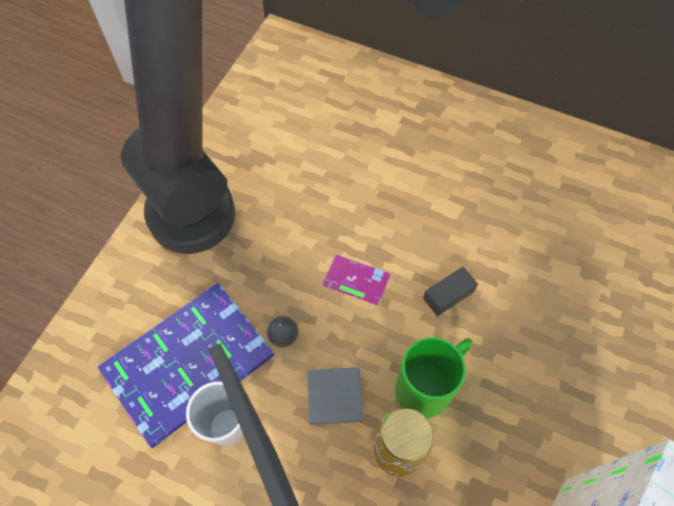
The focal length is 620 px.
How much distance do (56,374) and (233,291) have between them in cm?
25.8

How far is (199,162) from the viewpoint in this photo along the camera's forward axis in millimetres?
795

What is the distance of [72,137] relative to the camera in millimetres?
2059

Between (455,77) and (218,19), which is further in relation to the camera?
(218,19)

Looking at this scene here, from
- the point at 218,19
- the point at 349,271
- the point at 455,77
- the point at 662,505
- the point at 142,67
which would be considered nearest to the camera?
the point at 662,505

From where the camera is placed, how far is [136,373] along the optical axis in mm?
820

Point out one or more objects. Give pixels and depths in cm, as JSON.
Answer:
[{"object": "box", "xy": [450, 291], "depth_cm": 85.6}, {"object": "ball", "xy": [282, 331], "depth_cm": 81.7}, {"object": "card", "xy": [356, 279], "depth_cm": 89.5}, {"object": "cup", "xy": [213, 415], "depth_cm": 79.6}]

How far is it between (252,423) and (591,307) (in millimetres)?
666

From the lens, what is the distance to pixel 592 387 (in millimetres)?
826

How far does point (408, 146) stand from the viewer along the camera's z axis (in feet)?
3.29

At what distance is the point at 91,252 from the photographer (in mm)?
1866

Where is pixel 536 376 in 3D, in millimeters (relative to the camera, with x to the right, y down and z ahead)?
(268, 166, 832)

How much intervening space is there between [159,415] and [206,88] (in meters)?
1.58

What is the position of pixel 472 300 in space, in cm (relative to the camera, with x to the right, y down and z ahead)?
(19.2, 6.8, 88.2)

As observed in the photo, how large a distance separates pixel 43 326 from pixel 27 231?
0.33 metres

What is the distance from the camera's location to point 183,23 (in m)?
0.61

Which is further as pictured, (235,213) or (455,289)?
(235,213)

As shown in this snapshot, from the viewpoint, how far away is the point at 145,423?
31.15 inches
